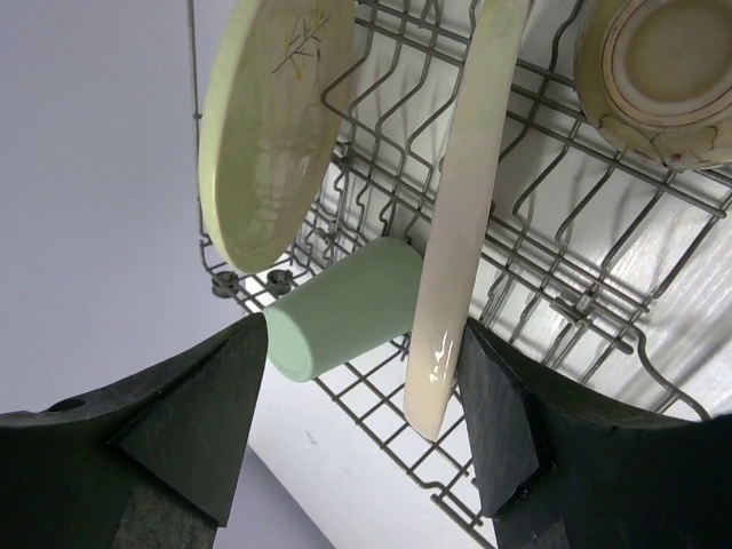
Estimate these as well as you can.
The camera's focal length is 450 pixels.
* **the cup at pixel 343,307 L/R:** left
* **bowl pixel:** 658,74
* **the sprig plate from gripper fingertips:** 167 millimetres
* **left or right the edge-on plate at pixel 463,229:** right
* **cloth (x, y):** no cloth in view
